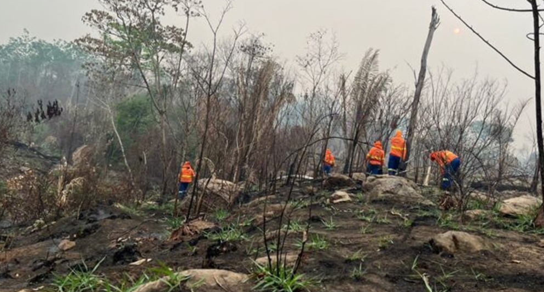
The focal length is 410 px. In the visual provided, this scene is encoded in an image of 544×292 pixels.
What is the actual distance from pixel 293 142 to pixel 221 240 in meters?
9.64

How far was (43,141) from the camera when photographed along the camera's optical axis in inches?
1335

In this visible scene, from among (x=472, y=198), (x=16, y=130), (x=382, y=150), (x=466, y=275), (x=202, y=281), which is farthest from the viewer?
(x=16, y=130)

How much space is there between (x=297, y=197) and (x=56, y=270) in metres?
5.04

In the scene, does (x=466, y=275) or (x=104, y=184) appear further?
(x=104, y=184)

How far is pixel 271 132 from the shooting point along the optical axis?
9.03 m

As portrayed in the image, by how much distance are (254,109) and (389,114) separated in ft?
19.0

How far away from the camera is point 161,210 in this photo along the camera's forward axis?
344 inches

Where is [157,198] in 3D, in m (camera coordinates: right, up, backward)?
(-3.21, -1.48, -11.78)

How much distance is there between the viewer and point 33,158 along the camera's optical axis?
22227mm

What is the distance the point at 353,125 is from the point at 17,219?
27.2ft

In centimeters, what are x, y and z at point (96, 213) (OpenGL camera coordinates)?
(-330, -127, -791)

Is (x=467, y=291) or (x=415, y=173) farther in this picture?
(x=415, y=173)

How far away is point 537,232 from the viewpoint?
4750mm

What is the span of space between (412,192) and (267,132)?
308 centimetres

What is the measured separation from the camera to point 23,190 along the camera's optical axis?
10290mm

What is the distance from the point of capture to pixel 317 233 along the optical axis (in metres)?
4.54

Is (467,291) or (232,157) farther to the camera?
(232,157)

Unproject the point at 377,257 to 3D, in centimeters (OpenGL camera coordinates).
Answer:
(93, -99, -364)

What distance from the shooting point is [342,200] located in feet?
22.6

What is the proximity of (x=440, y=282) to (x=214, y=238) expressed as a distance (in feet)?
7.93

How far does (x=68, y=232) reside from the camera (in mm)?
6864

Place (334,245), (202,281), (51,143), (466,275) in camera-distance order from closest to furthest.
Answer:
(202,281), (466,275), (334,245), (51,143)
